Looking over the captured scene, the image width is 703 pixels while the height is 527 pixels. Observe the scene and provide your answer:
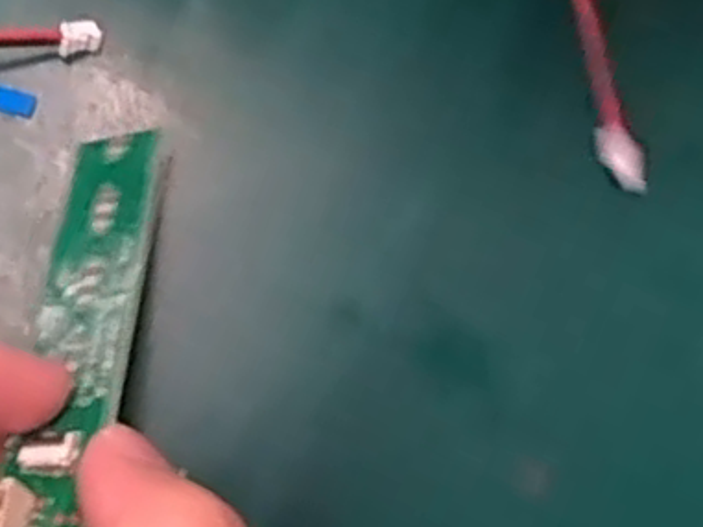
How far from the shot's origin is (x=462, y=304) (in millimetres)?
220

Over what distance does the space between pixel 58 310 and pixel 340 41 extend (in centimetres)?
7.6

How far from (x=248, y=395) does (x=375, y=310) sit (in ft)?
0.090

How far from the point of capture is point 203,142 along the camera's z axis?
21.7cm

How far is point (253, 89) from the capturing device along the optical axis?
0.726ft

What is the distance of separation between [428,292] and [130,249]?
0.056m

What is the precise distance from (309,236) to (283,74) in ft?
0.101

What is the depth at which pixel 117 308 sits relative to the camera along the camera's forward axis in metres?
0.185

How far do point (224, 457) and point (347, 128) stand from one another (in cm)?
6.5

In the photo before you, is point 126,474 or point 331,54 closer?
point 126,474

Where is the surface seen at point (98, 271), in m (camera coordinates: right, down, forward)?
(-0.040, 0.001, 0.191)

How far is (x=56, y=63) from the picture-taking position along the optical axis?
0.700 ft

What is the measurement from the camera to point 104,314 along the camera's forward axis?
185 mm

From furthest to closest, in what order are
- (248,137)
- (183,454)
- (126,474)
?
(248,137), (183,454), (126,474)

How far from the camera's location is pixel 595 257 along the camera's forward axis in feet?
0.746

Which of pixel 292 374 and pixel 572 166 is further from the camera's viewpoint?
pixel 572 166

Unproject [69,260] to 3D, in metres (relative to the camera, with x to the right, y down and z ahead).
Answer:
(-0.046, 0.000, 0.194)

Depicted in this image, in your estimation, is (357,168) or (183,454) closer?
(183,454)

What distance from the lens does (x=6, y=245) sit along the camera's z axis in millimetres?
206

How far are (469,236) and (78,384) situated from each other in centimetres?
8.0

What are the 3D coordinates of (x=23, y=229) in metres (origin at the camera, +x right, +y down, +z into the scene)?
(-0.057, -0.006, 0.207)

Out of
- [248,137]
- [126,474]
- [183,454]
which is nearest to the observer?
[126,474]

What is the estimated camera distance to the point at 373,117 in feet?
0.743
